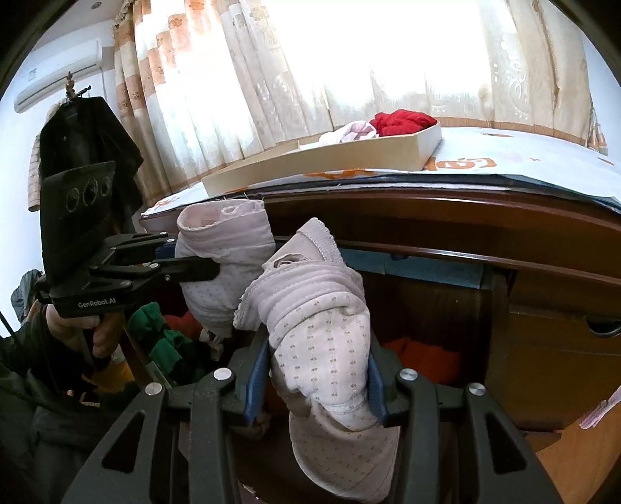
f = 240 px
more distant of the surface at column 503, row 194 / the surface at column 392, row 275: surface at column 392, row 275
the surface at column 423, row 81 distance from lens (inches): 17.6
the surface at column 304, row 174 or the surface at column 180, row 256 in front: surface at column 180, row 256
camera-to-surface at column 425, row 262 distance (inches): 10.6
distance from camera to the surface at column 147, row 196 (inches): 53.8
